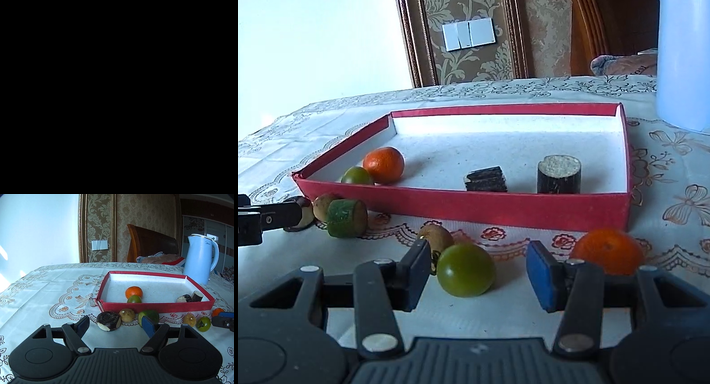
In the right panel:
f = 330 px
Q1. Tell me: the green tomato-like fruit seen at (466, 269) or the red tray seen at (469, 208), which is nearer the camera?
A. the red tray
B. the green tomato-like fruit
A1. B.

Q2. What's the distance from my viewpoint to the orange seen at (608, 250)?
A. 16.9 cm
B. 23.8 cm
C. 33.5 cm
D. 47.2 cm
A2. A.

Q3. The orange seen at (608, 250) to the green tomato-like fruit seen at (466, 269), how far?
A. 13.5 cm
B. 7.9 cm
A3. B.

